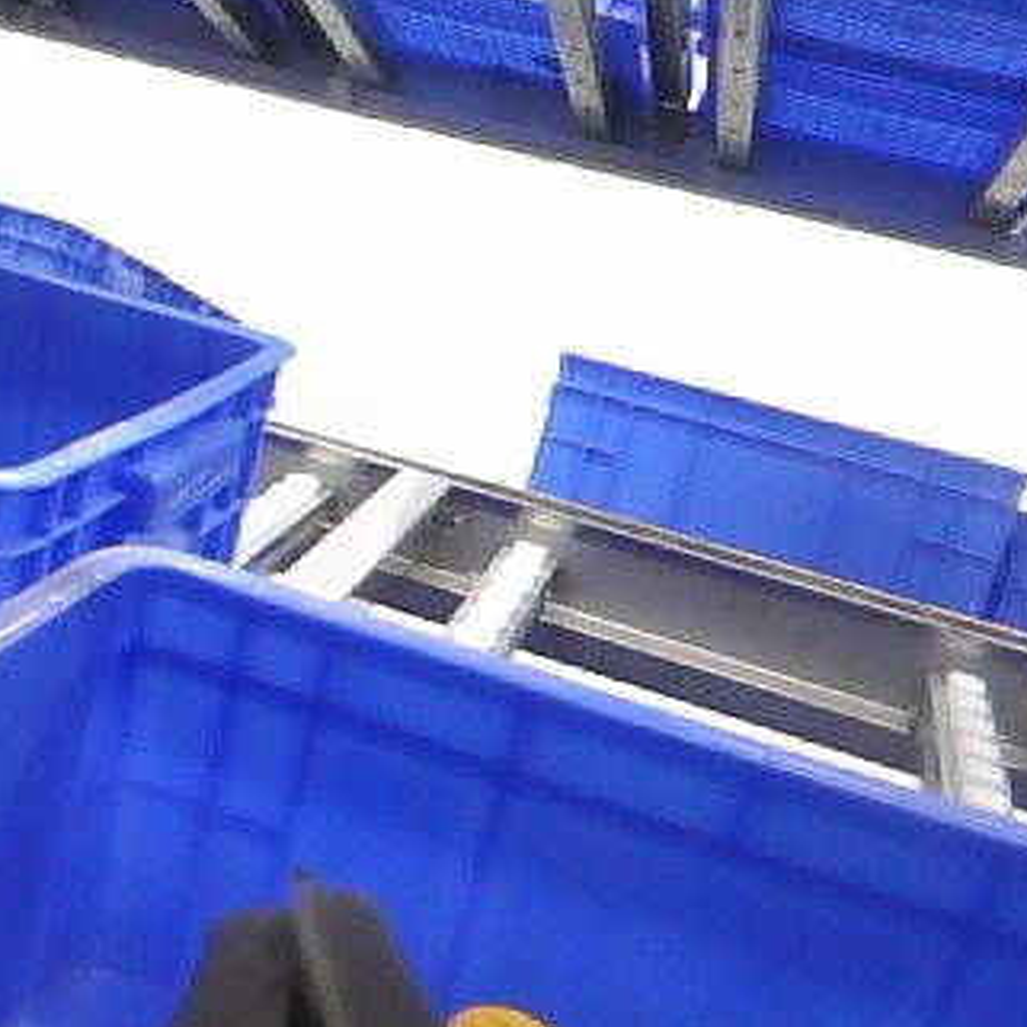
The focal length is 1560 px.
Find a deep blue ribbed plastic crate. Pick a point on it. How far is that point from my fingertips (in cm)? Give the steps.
Where the fingertips would meet: at (296, 1019), depth ≈ 11.7 cm
Deep blue ribbed plastic crate: at (862, 507), depth ≈ 121.1 cm
Forward = object depth - fingertip depth = 121.1 - 11.7 = 109.4 cm
Right of the fingertips ≈ 44.2 cm
Down from the fingertips ≈ -9.8 cm
Total distance = √(forward² + right² + down²) = √(109.4² + 44.2² + (-9.8)²) = 118.4 cm
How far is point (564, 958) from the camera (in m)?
0.48
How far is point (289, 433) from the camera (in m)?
1.09
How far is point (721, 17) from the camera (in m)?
1.25
